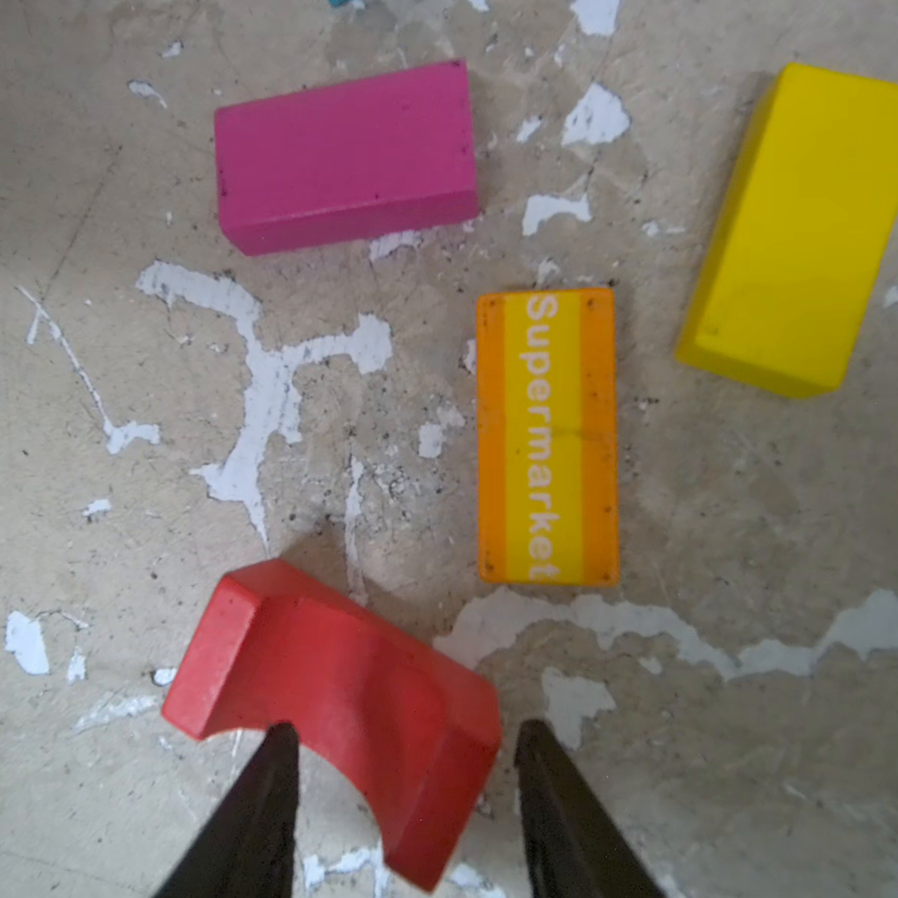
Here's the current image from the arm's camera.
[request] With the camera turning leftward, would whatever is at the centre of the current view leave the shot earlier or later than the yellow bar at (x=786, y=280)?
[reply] Later
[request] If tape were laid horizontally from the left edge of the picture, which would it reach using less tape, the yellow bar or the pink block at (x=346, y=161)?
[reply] The pink block
